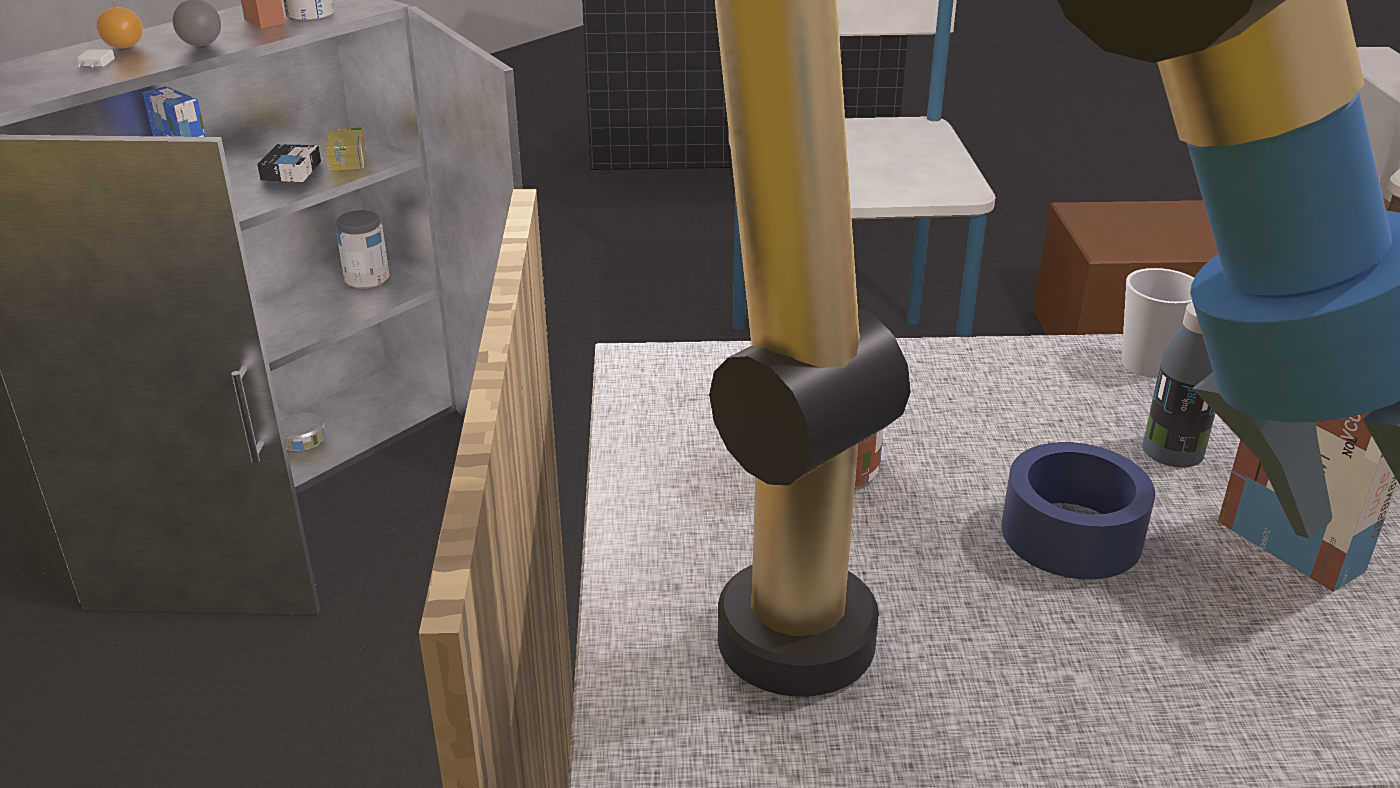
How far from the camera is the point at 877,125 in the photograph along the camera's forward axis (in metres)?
2.51

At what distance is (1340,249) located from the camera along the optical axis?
0.44m

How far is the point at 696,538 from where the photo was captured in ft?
3.11

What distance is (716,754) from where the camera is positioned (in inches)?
30.49

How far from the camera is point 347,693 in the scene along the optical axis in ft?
6.10

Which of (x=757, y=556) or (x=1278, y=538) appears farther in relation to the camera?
(x=1278, y=538)

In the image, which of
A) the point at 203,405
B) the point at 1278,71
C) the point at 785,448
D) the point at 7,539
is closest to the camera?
the point at 1278,71

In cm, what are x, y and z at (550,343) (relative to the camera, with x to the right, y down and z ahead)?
(-31.6, -10.7, 271.0)

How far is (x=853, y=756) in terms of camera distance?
773 millimetres

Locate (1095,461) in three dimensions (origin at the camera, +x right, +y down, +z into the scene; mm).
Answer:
(295, 50, 957)

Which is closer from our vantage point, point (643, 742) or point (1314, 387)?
point (1314, 387)

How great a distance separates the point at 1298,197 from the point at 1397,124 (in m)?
3.03

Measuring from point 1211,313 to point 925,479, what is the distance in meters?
0.55

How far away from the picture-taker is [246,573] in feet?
6.42

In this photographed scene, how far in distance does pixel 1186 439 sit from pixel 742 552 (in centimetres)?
36.9

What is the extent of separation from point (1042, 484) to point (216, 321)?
118.7 centimetres

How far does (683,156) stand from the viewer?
348.9 cm

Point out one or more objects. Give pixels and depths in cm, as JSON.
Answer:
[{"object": "cup", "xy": [1152, 316], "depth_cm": 110.2}, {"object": "bottle", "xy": [1178, 403], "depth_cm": 99.6}]
